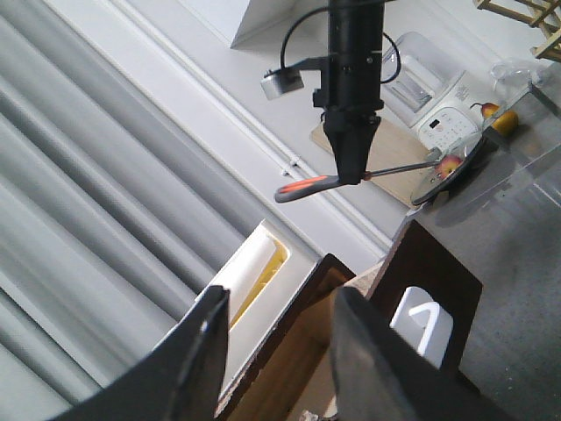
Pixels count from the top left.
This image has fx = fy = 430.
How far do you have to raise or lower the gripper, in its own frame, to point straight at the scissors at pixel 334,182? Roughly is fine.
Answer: 0.09 metres down.
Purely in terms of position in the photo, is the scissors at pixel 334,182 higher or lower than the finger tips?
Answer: Higher.
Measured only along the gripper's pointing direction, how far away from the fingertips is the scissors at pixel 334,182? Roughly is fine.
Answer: Approximately 0.35 metres.
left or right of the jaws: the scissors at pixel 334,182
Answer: Right.
